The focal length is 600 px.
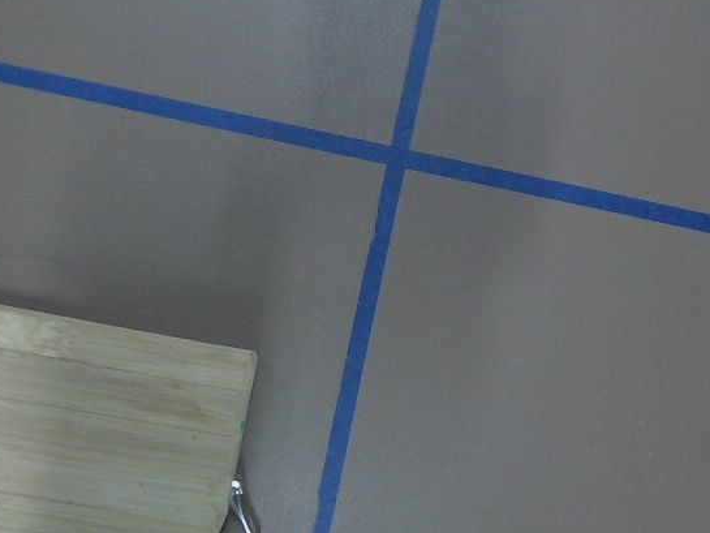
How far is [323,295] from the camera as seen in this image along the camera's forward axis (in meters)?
0.324

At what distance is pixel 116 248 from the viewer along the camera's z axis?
1.031 ft

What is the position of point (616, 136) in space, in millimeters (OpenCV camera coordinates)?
(146, -73, 338)

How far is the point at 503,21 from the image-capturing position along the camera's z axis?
333 millimetres

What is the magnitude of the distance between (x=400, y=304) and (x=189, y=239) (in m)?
0.118

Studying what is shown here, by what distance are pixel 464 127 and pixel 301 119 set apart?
8.9cm

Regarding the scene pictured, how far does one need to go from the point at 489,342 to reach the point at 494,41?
0.545ft

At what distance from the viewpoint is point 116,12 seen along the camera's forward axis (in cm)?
31.5

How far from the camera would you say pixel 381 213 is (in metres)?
0.327

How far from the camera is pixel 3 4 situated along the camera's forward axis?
0.310 metres

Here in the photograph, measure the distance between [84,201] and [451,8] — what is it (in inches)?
8.86

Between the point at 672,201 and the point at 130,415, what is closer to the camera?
the point at 130,415

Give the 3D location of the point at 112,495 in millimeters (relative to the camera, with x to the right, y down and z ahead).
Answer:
(-119, 113, 295)

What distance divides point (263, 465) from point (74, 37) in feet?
0.819

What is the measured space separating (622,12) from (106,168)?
29.8cm

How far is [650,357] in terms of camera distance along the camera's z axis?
33.9cm

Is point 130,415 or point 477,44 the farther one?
point 477,44

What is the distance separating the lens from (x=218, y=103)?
0.319 m

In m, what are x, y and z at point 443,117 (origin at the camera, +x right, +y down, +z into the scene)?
(0.049, -0.082, 0.330)

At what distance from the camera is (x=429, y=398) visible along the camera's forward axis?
328 mm

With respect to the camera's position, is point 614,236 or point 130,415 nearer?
point 130,415
